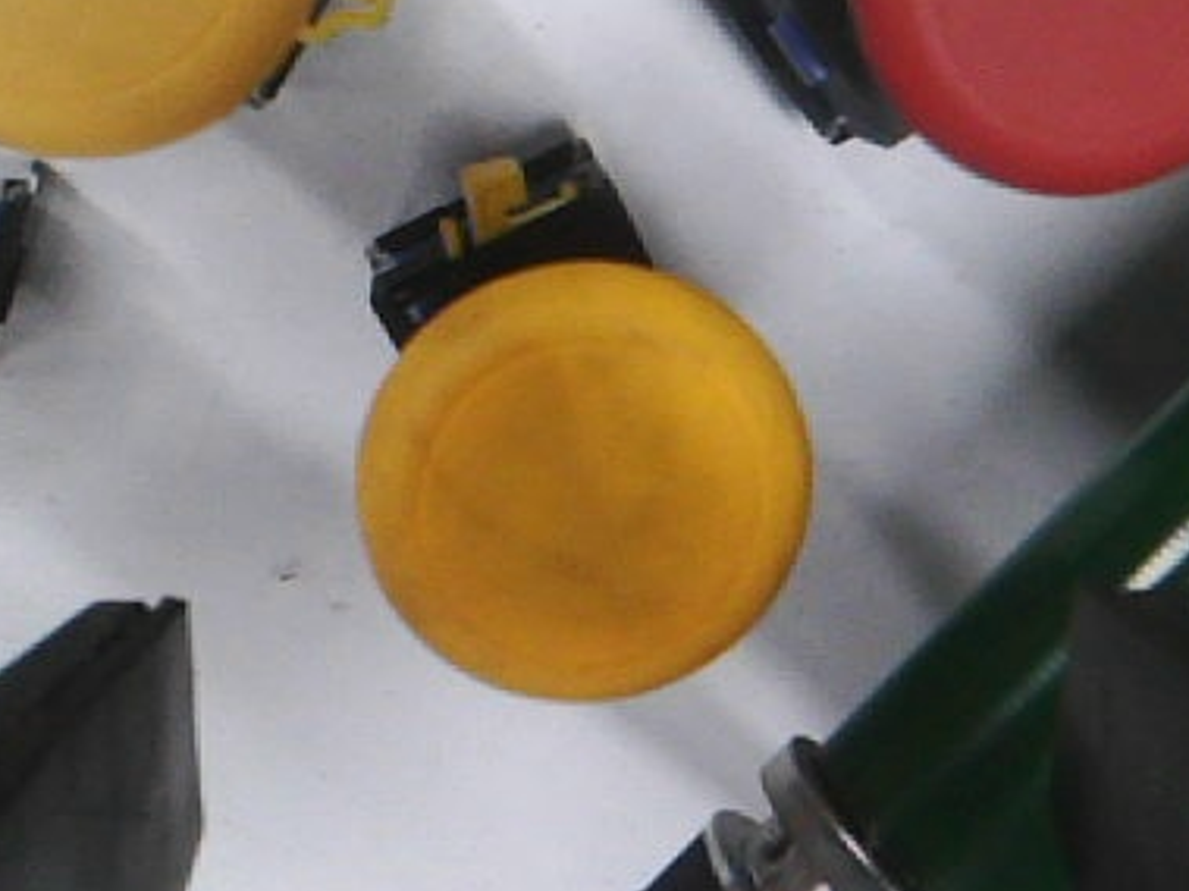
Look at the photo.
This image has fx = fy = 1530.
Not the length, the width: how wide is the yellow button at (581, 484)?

Close to 3.8 centimetres.

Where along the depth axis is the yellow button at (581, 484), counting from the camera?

Somewhere near 12.7 centimetres.

